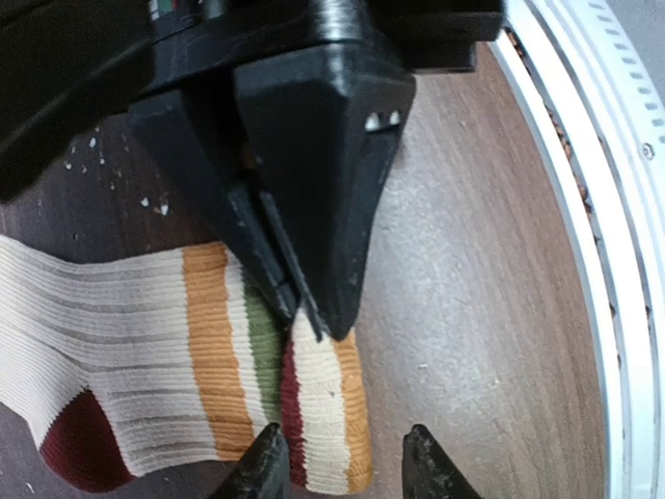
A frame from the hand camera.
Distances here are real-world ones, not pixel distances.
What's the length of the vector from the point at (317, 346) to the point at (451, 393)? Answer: Roughly 2.5 inches
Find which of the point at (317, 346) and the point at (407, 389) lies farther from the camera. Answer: The point at (407, 389)
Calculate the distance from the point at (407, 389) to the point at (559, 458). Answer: Roughly 3.7 inches
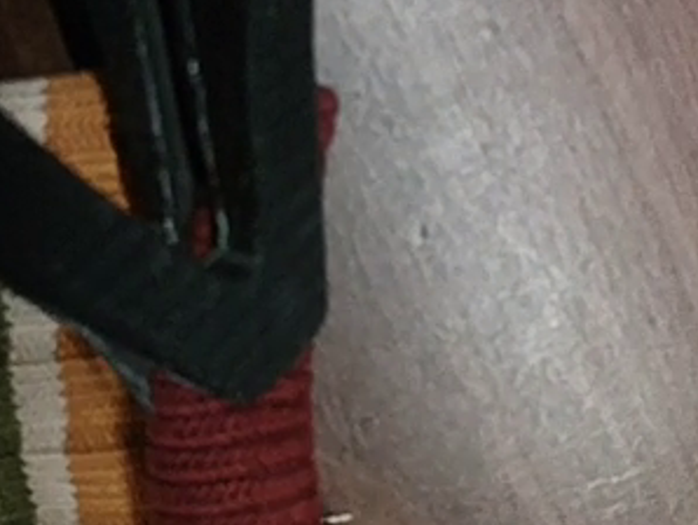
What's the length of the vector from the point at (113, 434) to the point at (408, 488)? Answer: Roughly 1.6 inches
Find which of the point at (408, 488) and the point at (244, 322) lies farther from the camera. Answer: The point at (408, 488)
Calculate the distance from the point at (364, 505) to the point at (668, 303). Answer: Roughly 2.0 inches
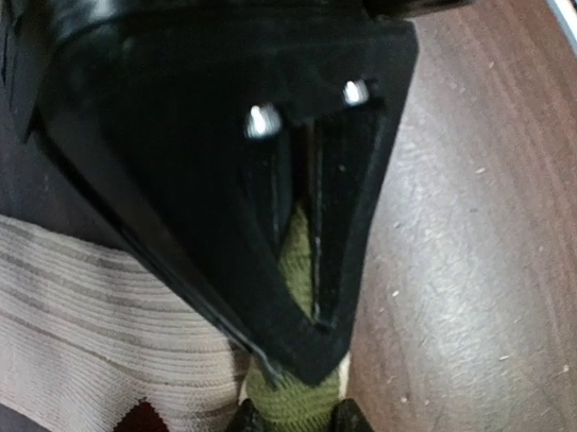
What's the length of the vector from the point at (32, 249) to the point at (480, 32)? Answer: Roughly 7.3 inches
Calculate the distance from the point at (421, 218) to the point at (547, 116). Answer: Roughly 2.7 inches
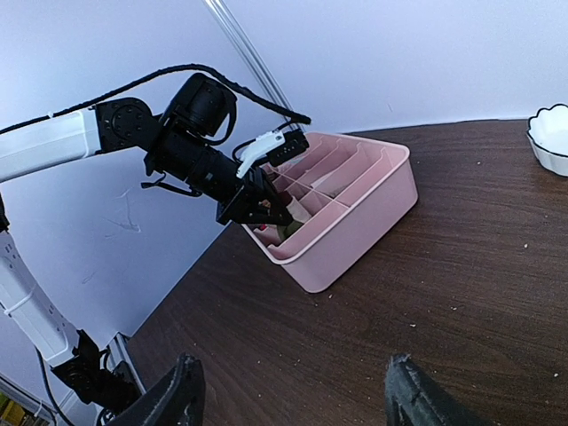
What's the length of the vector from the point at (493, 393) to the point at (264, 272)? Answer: Roughly 14.9 inches
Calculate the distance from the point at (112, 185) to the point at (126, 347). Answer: Roughly 13.8 inches
